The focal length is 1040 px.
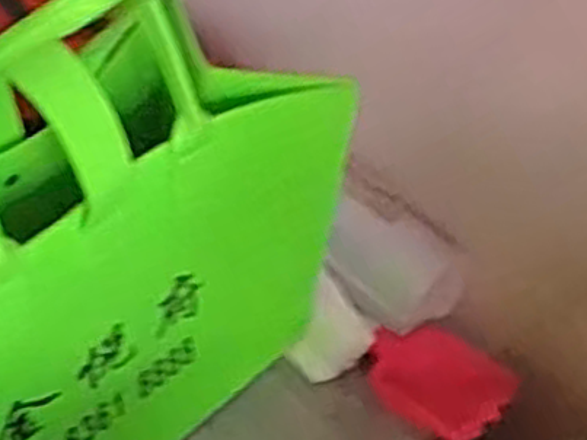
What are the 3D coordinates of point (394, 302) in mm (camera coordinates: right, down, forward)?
(80, 66, 836)

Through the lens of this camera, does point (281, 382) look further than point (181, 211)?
Yes

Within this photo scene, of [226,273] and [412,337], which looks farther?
[412,337]

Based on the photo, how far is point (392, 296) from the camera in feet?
2.745

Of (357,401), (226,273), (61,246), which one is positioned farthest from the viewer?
(357,401)

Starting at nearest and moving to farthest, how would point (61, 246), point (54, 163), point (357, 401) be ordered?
point (61, 246) < point (54, 163) < point (357, 401)

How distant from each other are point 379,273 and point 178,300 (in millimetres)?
212

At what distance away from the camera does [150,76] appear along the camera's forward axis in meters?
0.724

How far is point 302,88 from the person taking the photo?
0.642 metres

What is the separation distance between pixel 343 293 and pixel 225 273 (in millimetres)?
156

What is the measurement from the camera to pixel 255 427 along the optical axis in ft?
2.556

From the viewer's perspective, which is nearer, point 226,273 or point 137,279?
point 137,279

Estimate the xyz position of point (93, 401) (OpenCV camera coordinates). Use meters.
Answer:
(-0.129, 0.118, 0.661)

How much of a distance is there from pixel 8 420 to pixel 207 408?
0.644 ft

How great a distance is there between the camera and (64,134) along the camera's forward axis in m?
0.544

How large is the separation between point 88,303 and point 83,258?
0.039 meters

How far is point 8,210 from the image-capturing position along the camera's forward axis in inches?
24.86

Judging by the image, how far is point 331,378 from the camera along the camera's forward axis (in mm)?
813

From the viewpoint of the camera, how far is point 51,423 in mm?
634

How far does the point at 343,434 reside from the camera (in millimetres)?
779

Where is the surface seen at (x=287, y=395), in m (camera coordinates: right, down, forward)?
(-0.005, 0.136, 0.797)

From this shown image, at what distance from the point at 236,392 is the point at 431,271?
0.599 ft

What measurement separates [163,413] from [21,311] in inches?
8.16
